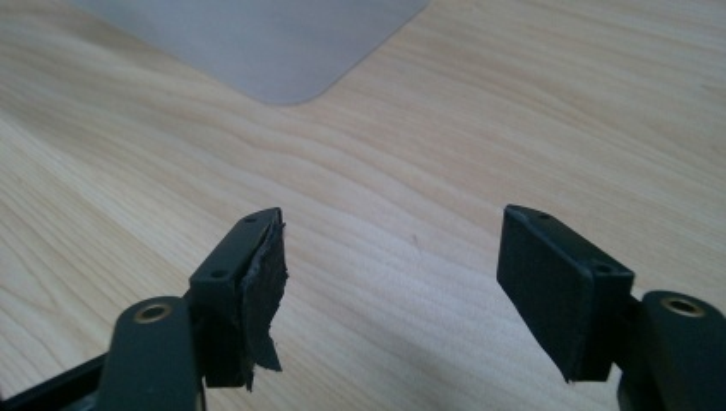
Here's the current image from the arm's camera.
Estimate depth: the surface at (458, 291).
Roughly 15 centimetres.
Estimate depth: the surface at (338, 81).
Roughly 23 centimetres.
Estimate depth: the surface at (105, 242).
Roughly 16 centimetres.
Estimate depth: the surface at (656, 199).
Roughly 18 centimetres.
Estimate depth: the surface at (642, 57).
Roughly 24 centimetres.
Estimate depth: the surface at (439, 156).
Roughly 19 centimetres.
